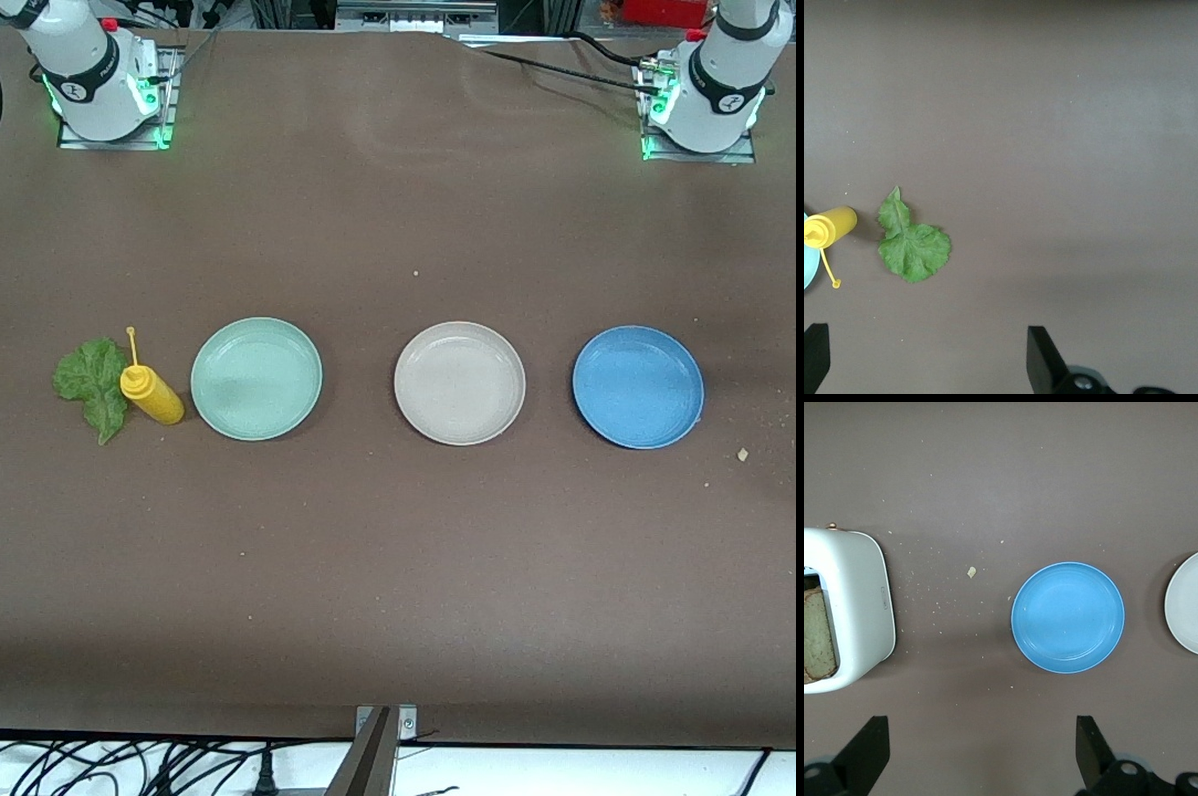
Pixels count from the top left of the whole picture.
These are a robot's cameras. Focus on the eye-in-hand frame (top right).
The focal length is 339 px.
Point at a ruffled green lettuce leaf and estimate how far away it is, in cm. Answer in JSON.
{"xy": [909, 246], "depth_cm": 59.6}
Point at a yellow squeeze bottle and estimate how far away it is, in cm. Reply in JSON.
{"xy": [829, 227], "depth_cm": 45.5}
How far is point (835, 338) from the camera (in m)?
0.623
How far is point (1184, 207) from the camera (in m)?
0.626
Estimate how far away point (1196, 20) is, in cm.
58.6
